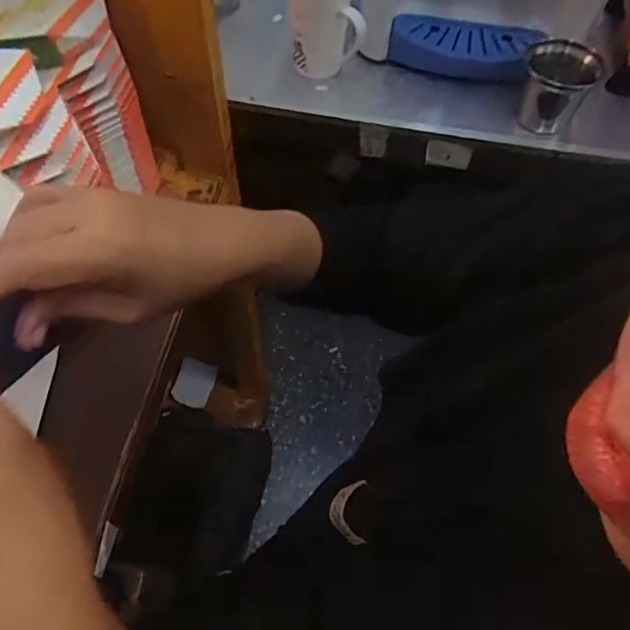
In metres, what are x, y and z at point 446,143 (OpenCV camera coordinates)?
(0.174, -0.228, 0.725)

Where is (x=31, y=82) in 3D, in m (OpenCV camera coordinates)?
(-0.213, -0.175, 0.411)

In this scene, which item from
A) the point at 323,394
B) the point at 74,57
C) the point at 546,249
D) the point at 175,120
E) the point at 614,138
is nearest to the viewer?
the point at 74,57

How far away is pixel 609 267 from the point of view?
81.7 cm

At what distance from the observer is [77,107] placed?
0.485m

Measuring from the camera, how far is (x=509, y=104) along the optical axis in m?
0.725

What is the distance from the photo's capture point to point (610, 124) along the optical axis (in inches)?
28.03

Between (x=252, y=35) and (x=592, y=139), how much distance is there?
521 millimetres

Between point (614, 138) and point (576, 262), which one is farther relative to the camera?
point (576, 262)

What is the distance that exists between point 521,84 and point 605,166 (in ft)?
0.511

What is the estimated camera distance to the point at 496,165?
742mm

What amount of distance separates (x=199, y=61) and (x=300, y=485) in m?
0.965

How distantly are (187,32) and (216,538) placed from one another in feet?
2.777

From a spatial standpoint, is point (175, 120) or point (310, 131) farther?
point (310, 131)

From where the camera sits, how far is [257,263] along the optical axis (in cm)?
30.2

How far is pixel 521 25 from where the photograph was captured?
78.3cm

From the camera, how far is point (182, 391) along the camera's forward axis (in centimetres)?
116.0

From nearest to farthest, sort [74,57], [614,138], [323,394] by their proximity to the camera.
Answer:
[74,57] → [614,138] → [323,394]

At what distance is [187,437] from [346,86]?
0.750 metres

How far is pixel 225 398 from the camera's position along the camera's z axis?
119.5 cm

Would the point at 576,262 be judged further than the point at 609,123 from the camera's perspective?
Yes

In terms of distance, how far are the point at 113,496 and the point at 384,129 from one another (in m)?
0.552

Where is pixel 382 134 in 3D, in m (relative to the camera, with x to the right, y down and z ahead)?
(0.091, -0.245, 0.742)
